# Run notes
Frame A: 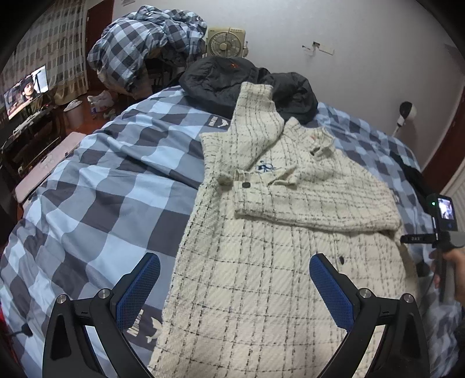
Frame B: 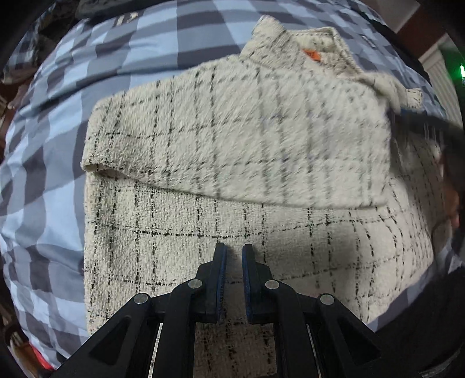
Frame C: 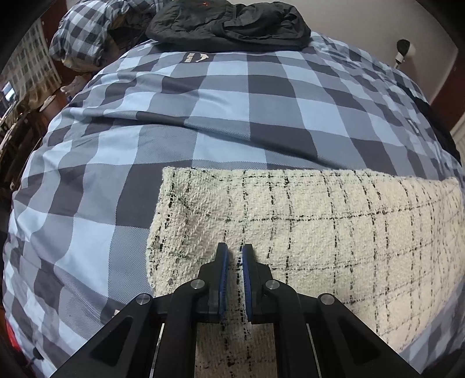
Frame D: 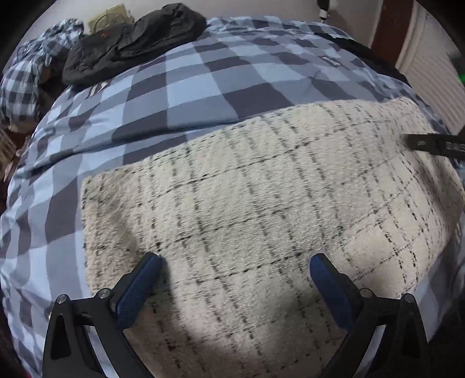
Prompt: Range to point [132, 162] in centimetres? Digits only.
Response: 17.5

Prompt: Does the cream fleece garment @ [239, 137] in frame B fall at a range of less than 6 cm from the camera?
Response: No.

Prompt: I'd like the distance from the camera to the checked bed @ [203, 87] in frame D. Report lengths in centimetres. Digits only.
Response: 23.3

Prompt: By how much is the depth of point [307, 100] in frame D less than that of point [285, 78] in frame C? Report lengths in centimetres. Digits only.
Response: 6.1

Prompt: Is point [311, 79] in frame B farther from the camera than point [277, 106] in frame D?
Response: No.

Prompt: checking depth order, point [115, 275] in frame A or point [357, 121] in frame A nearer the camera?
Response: point [115, 275] in frame A

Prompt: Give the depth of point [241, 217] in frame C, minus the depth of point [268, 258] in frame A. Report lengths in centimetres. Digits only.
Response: -10.5

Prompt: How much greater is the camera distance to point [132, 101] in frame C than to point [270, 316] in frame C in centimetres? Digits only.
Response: 17.0

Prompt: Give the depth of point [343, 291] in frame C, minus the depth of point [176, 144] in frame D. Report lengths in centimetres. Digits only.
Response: -7.4

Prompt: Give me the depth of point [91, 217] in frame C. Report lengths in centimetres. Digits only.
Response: 15.8

